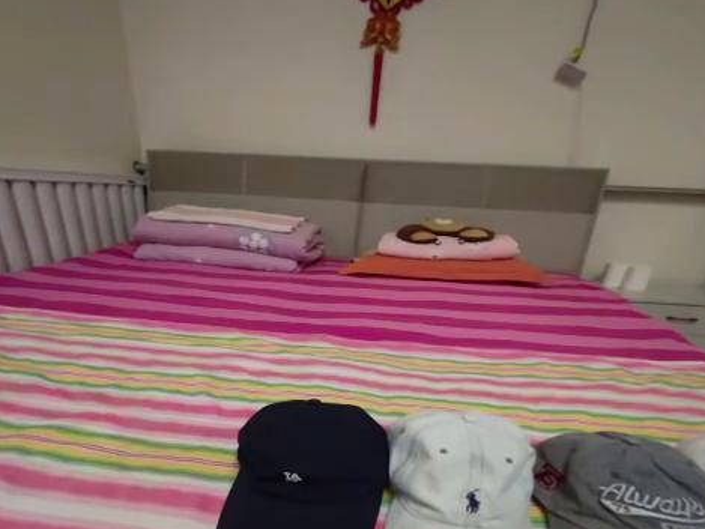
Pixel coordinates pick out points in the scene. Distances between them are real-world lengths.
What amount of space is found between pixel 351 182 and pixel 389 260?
0.591 m

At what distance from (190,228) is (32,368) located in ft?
4.039

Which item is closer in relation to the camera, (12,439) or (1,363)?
(12,439)

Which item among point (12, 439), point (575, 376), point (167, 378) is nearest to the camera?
point (12, 439)

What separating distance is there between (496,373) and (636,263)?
5.792 ft

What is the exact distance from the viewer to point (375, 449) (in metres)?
0.479

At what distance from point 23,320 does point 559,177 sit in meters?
2.051

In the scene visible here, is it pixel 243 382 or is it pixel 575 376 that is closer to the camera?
pixel 243 382

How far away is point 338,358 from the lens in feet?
2.891

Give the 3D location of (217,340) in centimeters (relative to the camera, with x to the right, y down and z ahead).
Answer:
(-27.6, 20.2, 93.4)

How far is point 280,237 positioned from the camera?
6.035 ft

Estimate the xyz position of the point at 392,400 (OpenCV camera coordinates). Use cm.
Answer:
(6.4, 28.1, 70.7)

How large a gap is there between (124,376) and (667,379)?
98.5 centimetres

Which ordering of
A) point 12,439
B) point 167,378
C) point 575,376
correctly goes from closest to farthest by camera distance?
point 12,439 → point 167,378 → point 575,376

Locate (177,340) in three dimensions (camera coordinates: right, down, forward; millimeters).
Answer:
(-352, 201, 923)

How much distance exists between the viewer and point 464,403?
2.355ft

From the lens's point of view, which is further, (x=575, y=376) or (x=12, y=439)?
(x=575, y=376)

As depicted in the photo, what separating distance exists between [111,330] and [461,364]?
0.724 metres

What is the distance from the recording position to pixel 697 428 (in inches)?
25.35

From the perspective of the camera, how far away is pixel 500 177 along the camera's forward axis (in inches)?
83.13

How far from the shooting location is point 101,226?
6.858 ft

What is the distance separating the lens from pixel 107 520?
0.403 meters

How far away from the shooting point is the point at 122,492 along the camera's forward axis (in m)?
0.447
